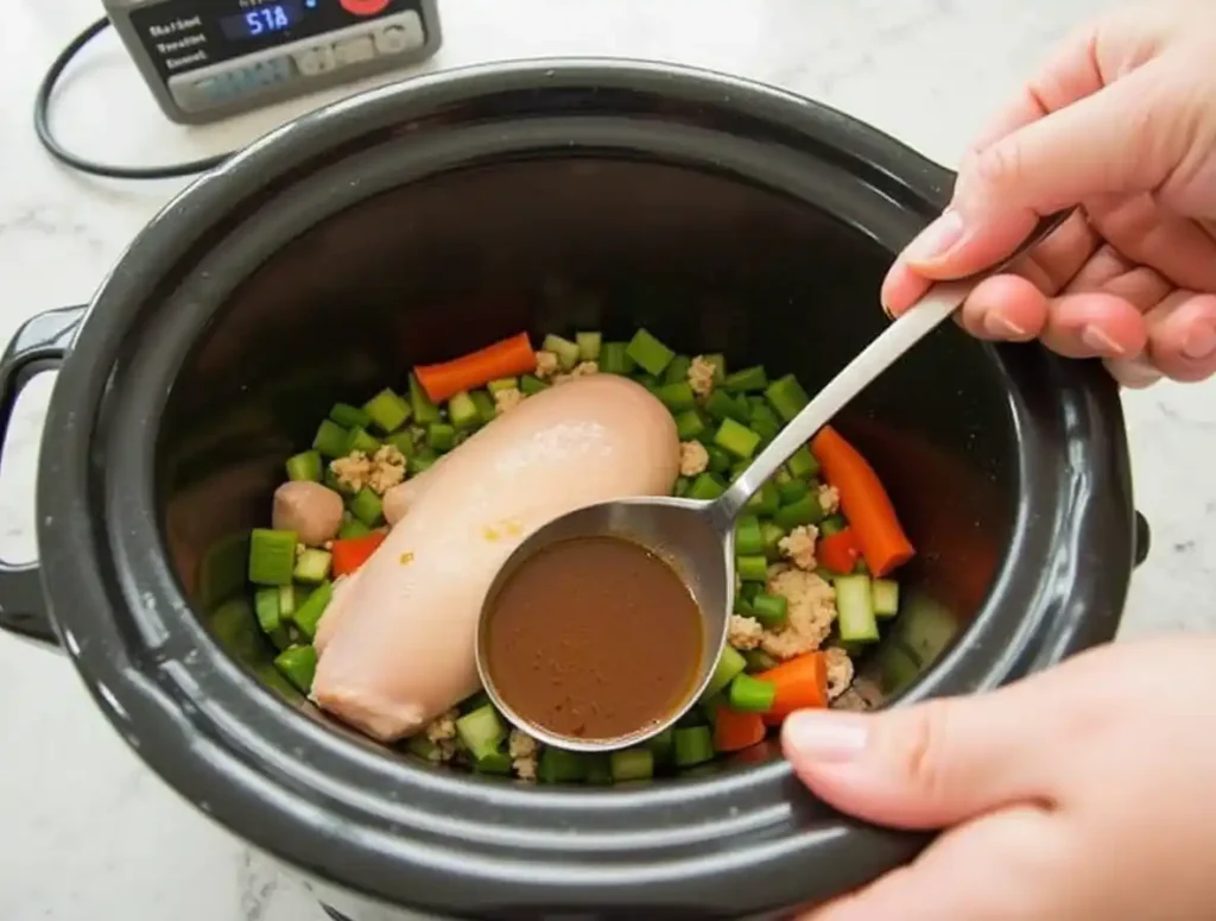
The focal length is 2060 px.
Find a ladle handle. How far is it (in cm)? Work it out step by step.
Location: (865, 373)
Edges: (714, 508), (1069, 210)
Span in pixels = √((1069 − 714)² + (508 − 210)²) = 463 px
Actual span ≈ 13.2 cm
Distance from the camera = focal length × actual span / span in pixels = 2060 × 13.2 / 463 = 58.7 cm
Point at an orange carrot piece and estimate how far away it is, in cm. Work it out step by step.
Location: (863, 503)
Edges: (823, 427), (898, 566)
Span in pixels = √((898 − 823)² + (566 − 427)²) = 158 px
Actual span ≈ 5.1 cm
Distance from the camera = focal length × actual span / span in pixels = 2060 × 5.1 / 158 = 66.5 cm
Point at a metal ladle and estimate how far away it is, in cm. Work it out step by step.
Location: (714, 518)
Edges: (505, 713), (1064, 212)
Span in pixels = √((1064 − 505)² + (713 − 212)²) = 751 px
Actual span ≈ 22.8 cm
Distance from the camera = focal length × actual span / span in pixels = 2060 × 22.8 / 751 = 62.5 cm
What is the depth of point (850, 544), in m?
0.665
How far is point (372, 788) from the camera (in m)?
0.509
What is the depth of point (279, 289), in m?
0.617
